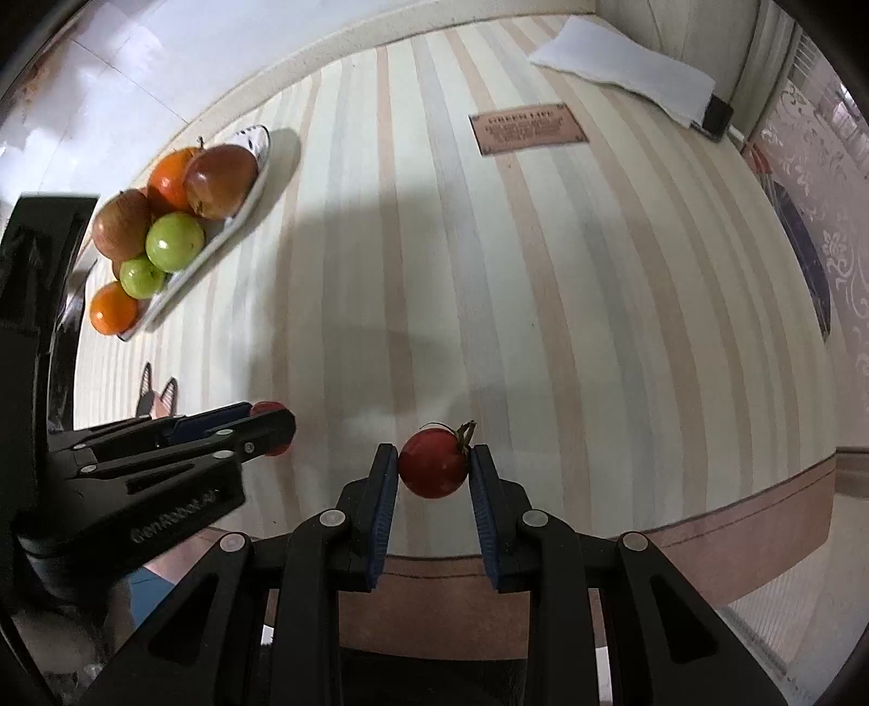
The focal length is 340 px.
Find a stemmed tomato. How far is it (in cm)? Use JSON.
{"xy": [433, 470], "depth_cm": 11.1}
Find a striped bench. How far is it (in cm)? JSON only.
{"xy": [543, 304], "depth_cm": 16.1}
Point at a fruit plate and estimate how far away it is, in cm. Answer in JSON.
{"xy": [256, 180], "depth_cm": 20.4}
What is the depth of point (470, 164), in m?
0.186
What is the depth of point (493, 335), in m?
0.165
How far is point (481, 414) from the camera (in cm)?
16.1
